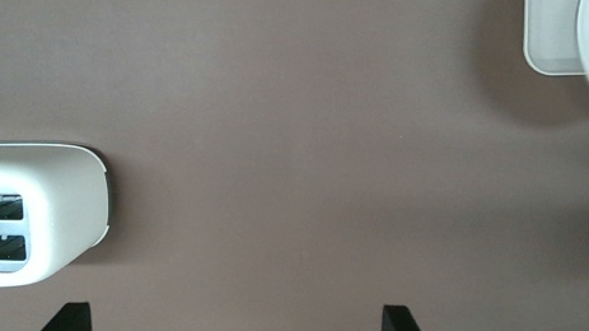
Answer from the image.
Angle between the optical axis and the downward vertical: 8 deg
